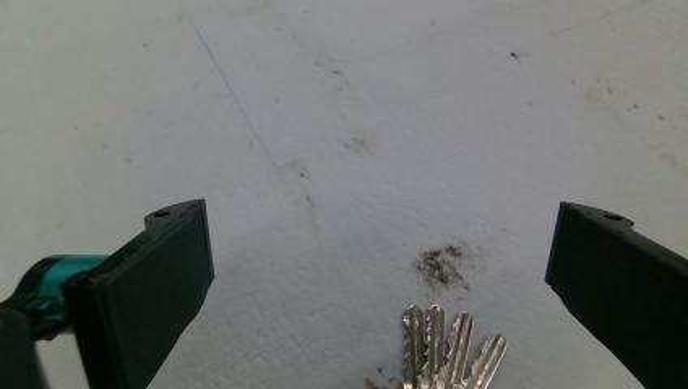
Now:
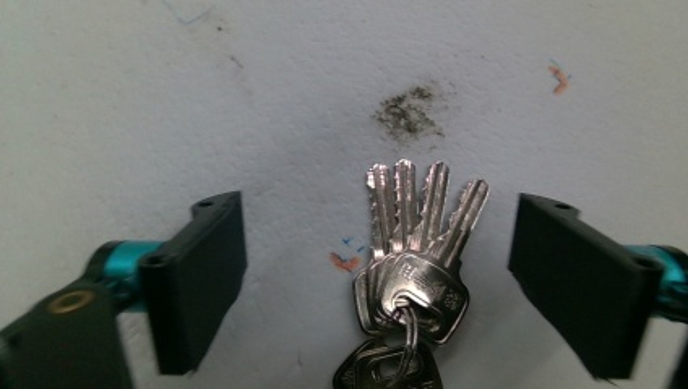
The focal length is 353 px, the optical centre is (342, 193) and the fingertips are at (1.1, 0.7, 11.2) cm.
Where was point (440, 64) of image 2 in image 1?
[470, 230]
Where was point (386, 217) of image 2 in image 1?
[416, 354]
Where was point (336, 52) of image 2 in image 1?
[389, 207]
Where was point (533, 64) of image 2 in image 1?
[545, 241]
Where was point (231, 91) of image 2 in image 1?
[303, 224]
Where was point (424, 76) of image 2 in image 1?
[457, 238]
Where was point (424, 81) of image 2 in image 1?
[456, 242]
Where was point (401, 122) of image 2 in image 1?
[435, 272]
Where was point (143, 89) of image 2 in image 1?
[235, 212]
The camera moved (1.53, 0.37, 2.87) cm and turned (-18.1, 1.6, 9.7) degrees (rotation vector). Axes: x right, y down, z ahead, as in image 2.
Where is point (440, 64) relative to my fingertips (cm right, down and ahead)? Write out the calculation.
Match in image 1: (470, 230)
Lens distortion: small
With the camera's turn undone = (470, 230) rotated by (18.1, -1.6, -9.7) degrees = (457, 96)
Parallax in y = 96 - 64 = 32 px
Pixels from centre = 96 - 193 = -97 px
Depth = (focal length · move down - pixels from centre · move ahead) / parallax = (353 · 0.37 - (-97) · 2.87) / 32 = (130.61 - (-278.39)) / 32 = 409 / 32 = 12.8 cm
Right of the camera = (x - centre x) · depth / focal length = (440 - 342) · 12.8 / 353 = 3.6 cm
Down from the camera = (y - centre y) · depth / focal length = (64 - 193) · 12.8 / 353 = -4.7 cm
Offset = (right, down, depth) - fingertips = (3.6, -4.7, 12.8) - (1.1, 0.7, 11.2) = (2.5, -5.4, 1.6) cm
Would closing now pinch that exact spot? no
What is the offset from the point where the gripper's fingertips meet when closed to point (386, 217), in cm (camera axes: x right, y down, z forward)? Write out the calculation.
Match in image 1: (416, 354)
Lens distortion: small
With the camera's turn undone = (416, 354) rotated by (18.1, -1.6, -9.7) degrees = (415, 220)
Parallax in x = 415 - 386 = 29 px
Pixels from centre = 415 - 342 = 73 px
Depth = (focal length · move right - pixels from centre · move ahead) / parallax = (353 · 1.53 - 73 · 2.87) / 29 = (540.09 - 209.51) / 29 = 330.58 / 29 = 11.4 cm
Right of the camera = (x - centre x) · depth / focal length = (386 - 342) · 11.4 / 353 = 1.4 cm
Down from the camera = (y - centre y) · depth / focal length = (217 - 193) · 11.4 / 353 = 0.8 cm
Offset = (right, down, depth) - fingertips = (1.4, 0.8, 11.4) - (1.1, 0.7, 11.2) = (0.3, 0.1, 0.2) cm
Would closing now pinch that exact spot? yes
